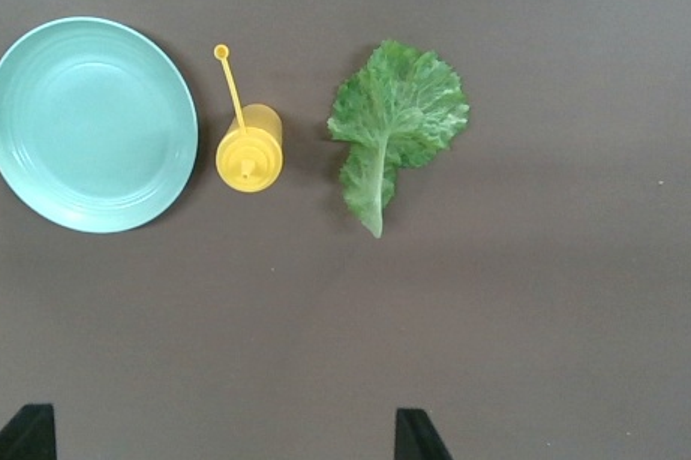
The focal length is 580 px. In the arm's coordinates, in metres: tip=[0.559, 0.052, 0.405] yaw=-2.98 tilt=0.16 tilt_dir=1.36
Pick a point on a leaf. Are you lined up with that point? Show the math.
Leaf: pixel (400, 111)
Spot straight below the gripper: (277, 163)
Offset right in the picture ≈ 0.111 m
Offset up in the picture ≈ 0.050 m
Picture right, in the arm's axes = (cos(yaw), sin(yaw)) = (cos(-2.98), sin(-2.98)) = (-0.987, -0.161)
Picture up, in the arm's axes = (-sin(yaw), cos(yaw)) = (0.161, -0.987)
Move = offset right · picture right + offset up · picture up = 0.111 · (-0.987, -0.161) + 0.050 · (0.161, -0.987) = (-0.102, -0.067) m
Goal = tip + move = (0.559, 0.052) + (-0.102, -0.067) = (0.457, -0.015) m
Length of the move = √((-0.102)² + (-0.067)²) = 0.122 m
Lined up (within 0.02 m)? 0.122 ≥ 0.02, so no
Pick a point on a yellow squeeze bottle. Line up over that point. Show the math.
Yellow squeeze bottle: pixel (251, 149)
Spot straight below the gripper: (277, 163)
Offset right in the picture ≈ -0.013 m
Offset up in the picture ≈ 0.037 m
Picture right, in the arm's axes = (cos(yaw), sin(yaw)) = (cos(-2.98), sin(-2.98)) = (-0.987, -0.161)
Picture up, in the arm's axes = (-sin(yaw), cos(yaw)) = (0.161, -0.987)
Move = offset right · picture right + offset up · picture up = -0.013 · (-0.987, -0.161) + 0.037 · (0.161, -0.987) = (0.019, -0.034) m
Goal = tip + move = (0.559, 0.052) + (0.019, -0.034) = (0.578, 0.018) m
Length of the move = √(0.019² + (-0.034)²) = 0.039 m
Lined up to begin with (within 0.02 m)? 0.039 ≥ 0.02, so no
